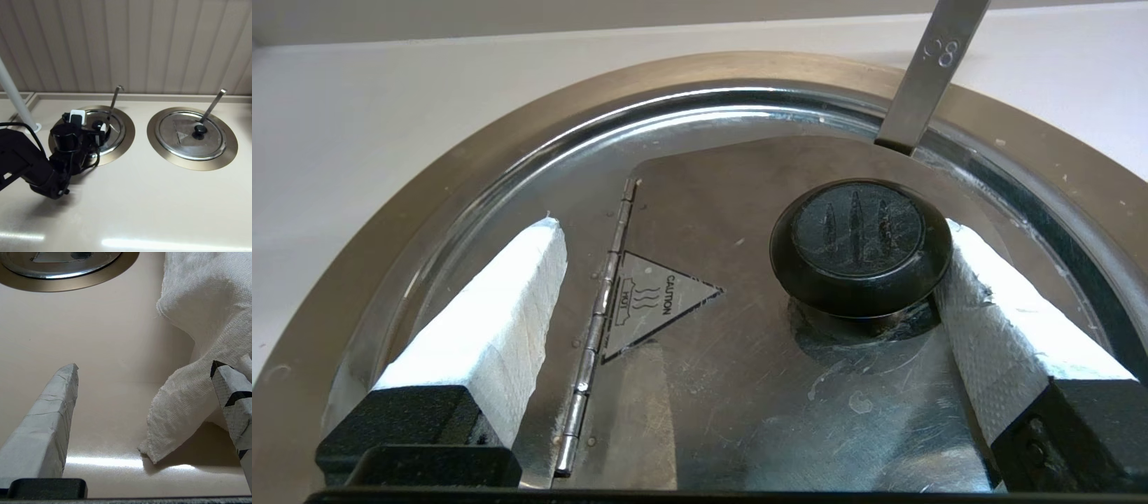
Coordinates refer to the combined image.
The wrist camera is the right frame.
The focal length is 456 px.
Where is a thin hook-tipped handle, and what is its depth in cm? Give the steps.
Pixel: (934, 77)
Edges: (912, 61), (950, 80)
Size in pixels = √((950 - 912)² + (80 - 61)²) = 42 px
Real size ≈ 1.5 cm
Distance from the camera = focal length · real size / size in pixels = 456 · 1.5 / 42 = 16.3 cm
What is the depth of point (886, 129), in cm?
17.1
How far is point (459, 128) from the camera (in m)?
0.212
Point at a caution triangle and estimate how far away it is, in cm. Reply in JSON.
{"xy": [654, 300], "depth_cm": 13.4}
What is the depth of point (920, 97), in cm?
16.3
